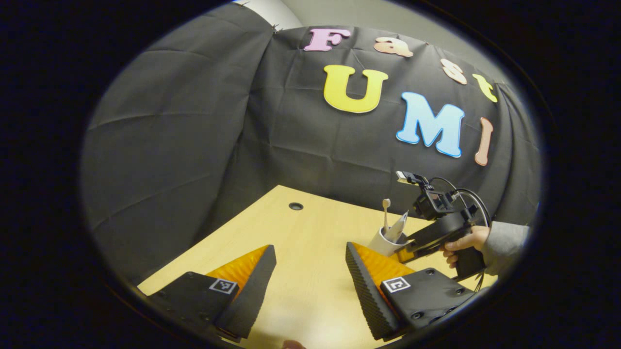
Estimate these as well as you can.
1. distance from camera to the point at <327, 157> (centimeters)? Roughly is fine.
The point at <327, 157> lies at roughly 81 cm from the camera.
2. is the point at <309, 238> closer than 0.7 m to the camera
yep
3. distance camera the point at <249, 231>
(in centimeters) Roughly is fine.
The point at <249, 231> has a depth from the camera of 41 cm.
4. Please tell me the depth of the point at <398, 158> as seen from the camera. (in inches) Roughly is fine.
The point at <398, 158> has a depth from the camera of 28 in.
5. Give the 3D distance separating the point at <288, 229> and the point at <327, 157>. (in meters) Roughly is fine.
The segment joining the point at <288, 229> and the point at <327, 157> has a length of 0.48 m.
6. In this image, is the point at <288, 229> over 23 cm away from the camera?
yep
